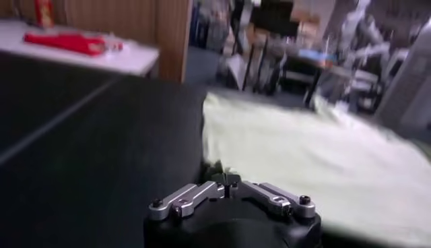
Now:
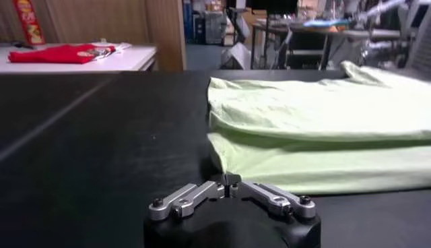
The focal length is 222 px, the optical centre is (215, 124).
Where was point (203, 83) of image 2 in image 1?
[200, 96]
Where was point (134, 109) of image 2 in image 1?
[140, 113]
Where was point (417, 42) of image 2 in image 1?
[390, 91]
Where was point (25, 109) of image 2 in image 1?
[47, 96]
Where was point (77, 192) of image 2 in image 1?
[98, 174]
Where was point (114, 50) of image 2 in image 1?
[122, 49]
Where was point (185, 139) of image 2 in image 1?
[180, 146]
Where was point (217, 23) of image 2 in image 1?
[220, 31]
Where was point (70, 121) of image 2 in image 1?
[87, 114]
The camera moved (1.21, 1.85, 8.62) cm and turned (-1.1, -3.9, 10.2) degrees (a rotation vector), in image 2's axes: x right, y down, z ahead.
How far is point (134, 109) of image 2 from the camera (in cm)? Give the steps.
In image 1: (140, 113)
Lens distortion: small
With the camera's turn undone = (140, 113) rotated by (1.1, 3.9, -10.2) degrees = (155, 121)
Disparity in x = 155 − 134 = 21 px
Pixels from centre = 155 − 215 = -60 px
Depth = (focal length × move right − pixels from centre × move ahead) / disparity = (222 × 1.21 − (-60) × 8.62) / 21 = (268.62 − (-517.2)) / 21 = 785.82 / 21 = 37.4 cm
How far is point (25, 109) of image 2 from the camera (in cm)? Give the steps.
In image 1: (47, 96)
Lens distortion: small
With the camera's turn undone = (47, 96) rotated by (1.1, 3.9, -10.2) degrees = (67, 121)
Disparity in x = 67 − 25 = 42 px
Pixels from centre = 67 − 215 = -148 px
Depth = (focal length × move right − pixels from centre × move ahead) / disparity = (222 × 1.21 − (-148) × 8.62) / 42 = (268.62 − (-1275.76)) / 42 = 1544.38 / 42 = 36.8 cm
